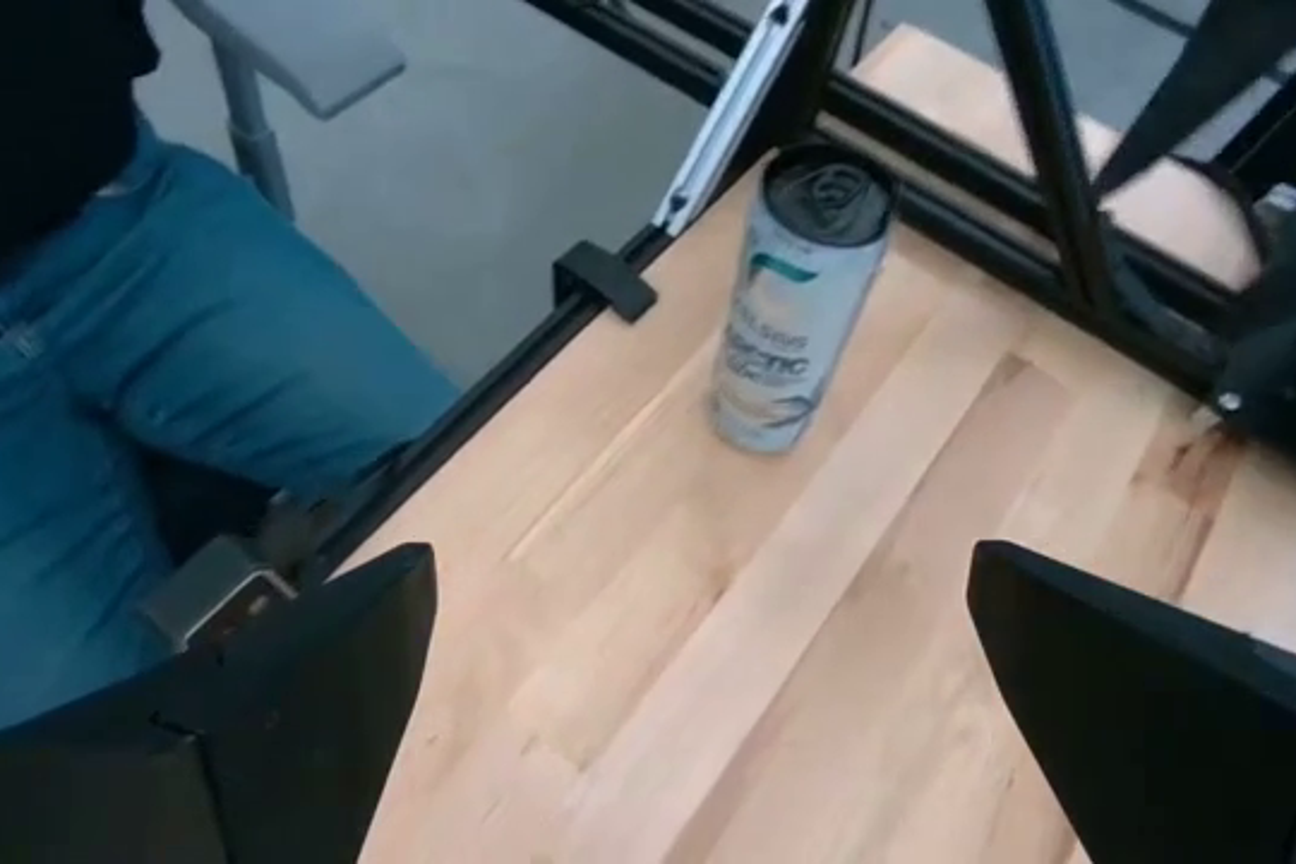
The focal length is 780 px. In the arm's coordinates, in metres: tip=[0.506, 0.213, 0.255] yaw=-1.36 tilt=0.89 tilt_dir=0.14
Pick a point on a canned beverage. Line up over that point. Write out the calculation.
Canned beverage: pixel (819, 219)
Going straight down, the gripper lands at: (614, 783)
Offset right in the picture ≈ 0.063 m
Offset up in the picture ≈ 0.172 m
Picture right, in the arm's axes = (cos(yaw), sin(yaw)) = (cos(-1.36), sin(-1.36)) = (0.209, -0.978)
Picture up, in the arm's axes = (-sin(yaw), cos(yaw)) = (0.978, 0.209)
Move = offset right × picture right + offset up × picture up = 0.063 × (0.209, -0.978) + 0.172 × (0.978, 0.209) = (0.181, -0.026) m
Goal = tip + move = (0.506, 0.213) + (0.181, -0.026) = (0.687, 0.187) m
Distance to move = √(0.181² + (-0.026)²) = 0.183 m
Lined up before the move (within 0.02 m)? 0.183 ≥ 0.02, so no
